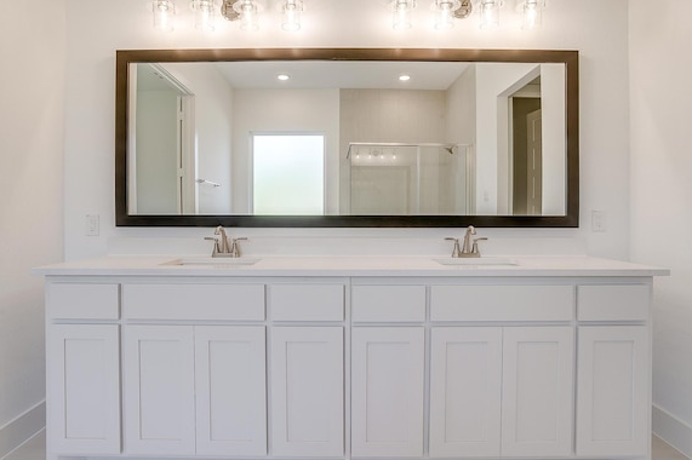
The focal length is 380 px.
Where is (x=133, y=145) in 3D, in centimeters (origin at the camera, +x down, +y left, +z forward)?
(-45, 114, 206)

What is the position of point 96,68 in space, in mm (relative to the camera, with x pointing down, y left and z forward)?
(-879, 1352, 2075)

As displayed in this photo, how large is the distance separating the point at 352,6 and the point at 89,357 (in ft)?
6.89

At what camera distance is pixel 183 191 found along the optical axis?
2071mm

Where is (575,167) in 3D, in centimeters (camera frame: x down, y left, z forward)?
(-34, -123, 202)

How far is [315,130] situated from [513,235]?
3.97 feet

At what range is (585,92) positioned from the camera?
2.05 m

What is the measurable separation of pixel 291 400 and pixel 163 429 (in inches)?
21.4

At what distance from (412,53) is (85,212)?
1.97 metres

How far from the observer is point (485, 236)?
2.06 metres

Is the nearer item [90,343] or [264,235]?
[90,343]

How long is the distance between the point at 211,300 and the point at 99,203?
3.41 ft

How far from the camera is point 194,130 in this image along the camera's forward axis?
2055 millimetres

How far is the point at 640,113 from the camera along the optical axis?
199 cm

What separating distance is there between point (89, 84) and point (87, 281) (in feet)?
3.81

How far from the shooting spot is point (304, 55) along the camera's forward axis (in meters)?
2.03

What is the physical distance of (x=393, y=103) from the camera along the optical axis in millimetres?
2048

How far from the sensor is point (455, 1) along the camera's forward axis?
1.96 meters

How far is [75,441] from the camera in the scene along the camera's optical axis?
63.6 inches
